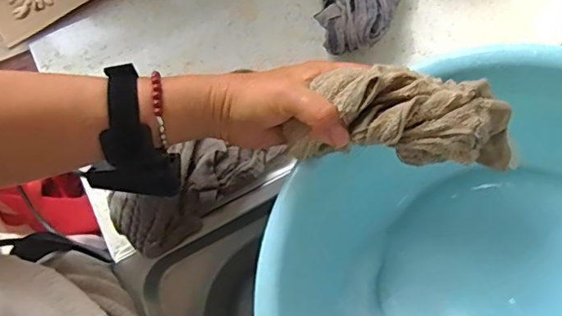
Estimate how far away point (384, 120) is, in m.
0.345
